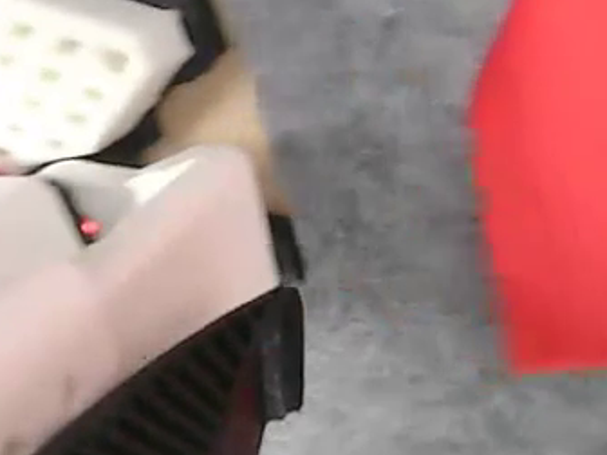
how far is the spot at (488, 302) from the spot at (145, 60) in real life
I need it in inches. 3.3
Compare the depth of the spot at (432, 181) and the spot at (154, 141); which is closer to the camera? spot at (432, 181)
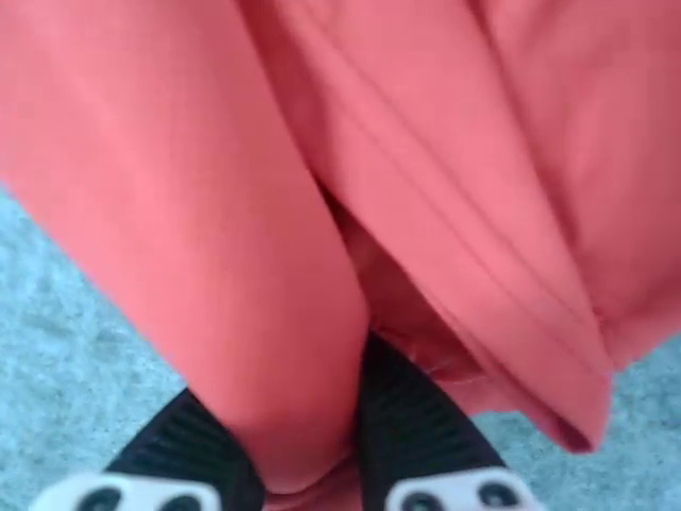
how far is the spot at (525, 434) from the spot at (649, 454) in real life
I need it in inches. 1.3
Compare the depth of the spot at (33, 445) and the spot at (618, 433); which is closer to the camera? spot at (618, 433)
